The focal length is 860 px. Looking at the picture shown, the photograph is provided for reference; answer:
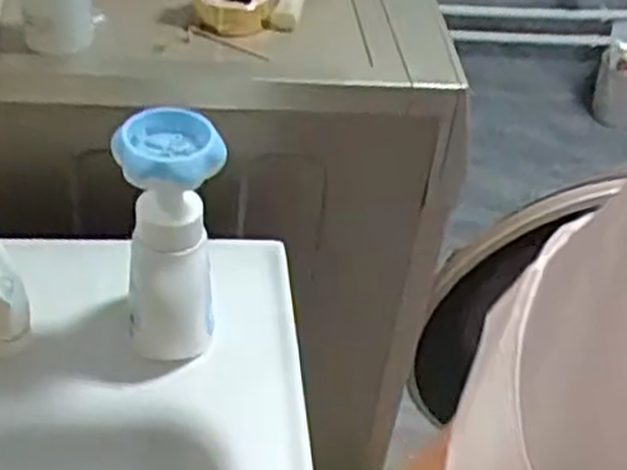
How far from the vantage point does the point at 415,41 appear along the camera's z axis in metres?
1.099

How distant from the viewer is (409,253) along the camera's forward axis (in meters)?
0.930

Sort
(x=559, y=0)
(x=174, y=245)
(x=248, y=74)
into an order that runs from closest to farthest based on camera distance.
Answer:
1. (x=174, y=245)
2. (x=248, y=74)
3. (x=559, y=0)

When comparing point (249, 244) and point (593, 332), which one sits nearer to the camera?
point (593, 332)

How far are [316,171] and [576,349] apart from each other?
593 millimetres

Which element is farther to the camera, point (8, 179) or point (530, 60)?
point (530, 60)

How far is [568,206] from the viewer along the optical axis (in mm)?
946

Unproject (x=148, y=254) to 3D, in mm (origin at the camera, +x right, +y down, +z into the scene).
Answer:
(-112, 13, 582)

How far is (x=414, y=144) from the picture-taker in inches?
31.58

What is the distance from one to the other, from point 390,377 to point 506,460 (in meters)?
0.826

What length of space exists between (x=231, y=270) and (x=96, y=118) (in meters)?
0.166

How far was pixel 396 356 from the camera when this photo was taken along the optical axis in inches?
40.91

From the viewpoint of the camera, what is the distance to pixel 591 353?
0.725ft

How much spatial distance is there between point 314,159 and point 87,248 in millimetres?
220

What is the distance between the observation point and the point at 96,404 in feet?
1.998

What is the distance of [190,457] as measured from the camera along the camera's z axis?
24.76 inches

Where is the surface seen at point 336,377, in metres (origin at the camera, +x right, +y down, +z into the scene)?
(0.027, 0.171, 1.042)

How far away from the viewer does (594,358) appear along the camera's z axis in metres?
0.219

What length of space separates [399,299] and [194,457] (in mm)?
411

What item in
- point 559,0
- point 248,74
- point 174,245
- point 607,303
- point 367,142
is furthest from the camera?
point 559,0

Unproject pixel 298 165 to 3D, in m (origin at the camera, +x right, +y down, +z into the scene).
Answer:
(-0.014, -0.064, 0.796)

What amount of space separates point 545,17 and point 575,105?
25.2cm

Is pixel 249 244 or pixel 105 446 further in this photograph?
pixel 249 244
